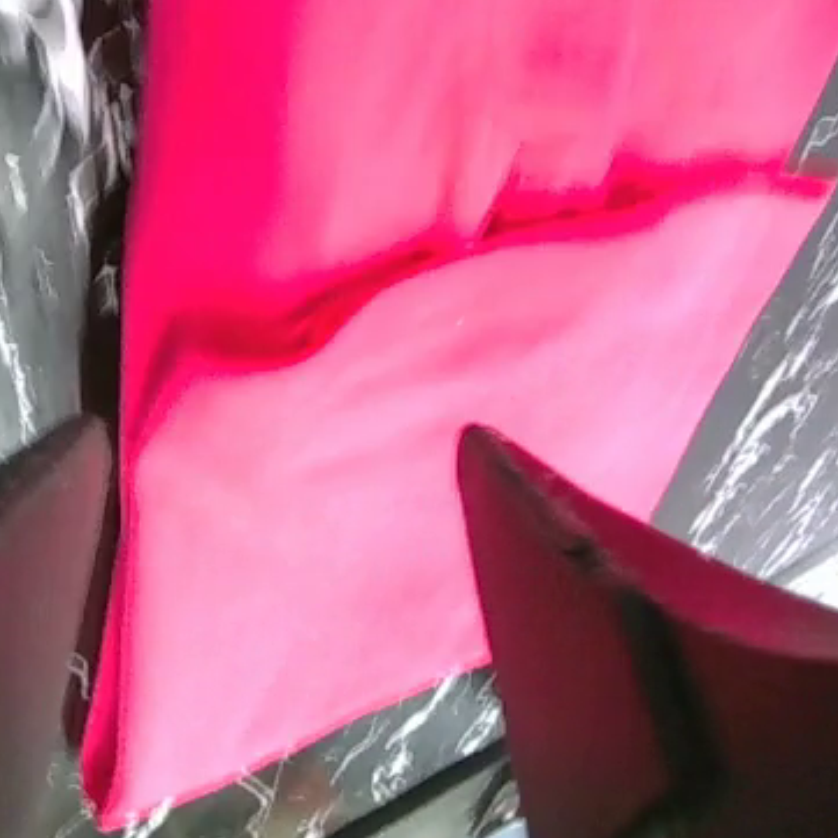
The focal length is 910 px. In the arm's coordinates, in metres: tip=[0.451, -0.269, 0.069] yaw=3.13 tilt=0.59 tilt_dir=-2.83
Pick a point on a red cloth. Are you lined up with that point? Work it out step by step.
Red cloth: pixel (502, 10)
Going straight down, the gripper lands at: (183, 318)
Gap right in the picture ≈ 0.070 m
Gap up in the picture ≈ 0.046 m
Picture right, in the arm's axes = (cos(yaw), sin(yaw)) = (cos(3.13), sin(3.13)) = (-1.000, 0.012)
Picture up, in the arm's axes = (-sin(yaw), cos(yaw)) = (-0.012, -1.000)
Move = gap right · picture right + gap up · picture up = 0.070 · (-1.000, 0.012) + 0.046 · (-0.012, -1.000) = (-0.071, -0.045) m
New position = tip + move = (0.451, -0.269) + (-0.071, -0.045) = (0.380, -0.314) m
Distance to move = √((-0.071)² + (-0.045)²) = 0.084 m
Lined up (within 0.02 m)? 0.084 ≥ 0.02, so no
